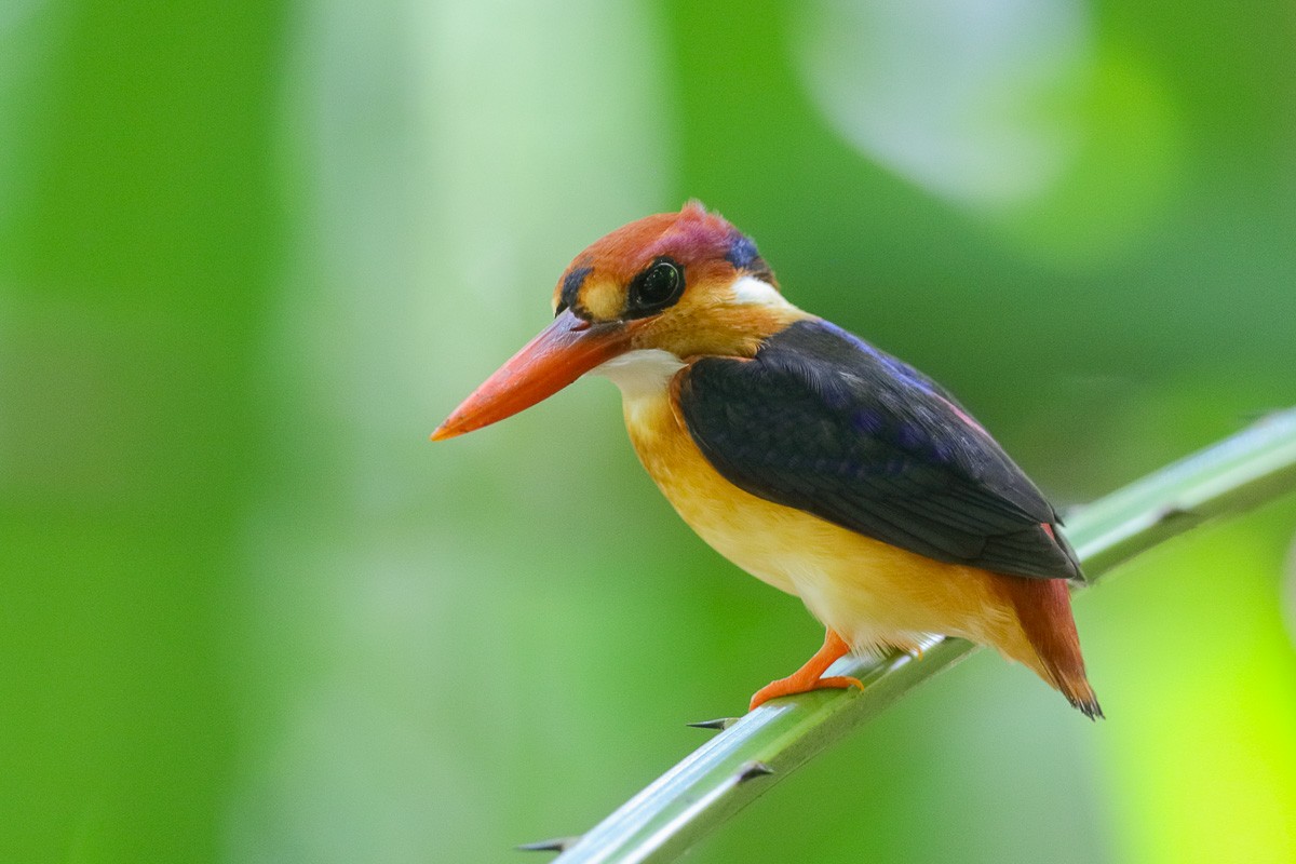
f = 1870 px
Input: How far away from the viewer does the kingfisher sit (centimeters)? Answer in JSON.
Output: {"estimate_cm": 25.7}
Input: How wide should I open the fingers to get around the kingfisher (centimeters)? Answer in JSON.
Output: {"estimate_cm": 5.3}
